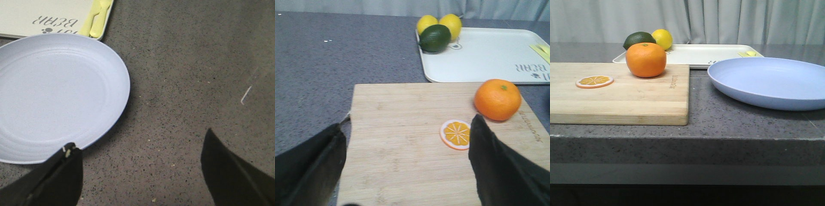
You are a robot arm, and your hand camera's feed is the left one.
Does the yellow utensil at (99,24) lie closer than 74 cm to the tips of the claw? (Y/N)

Y

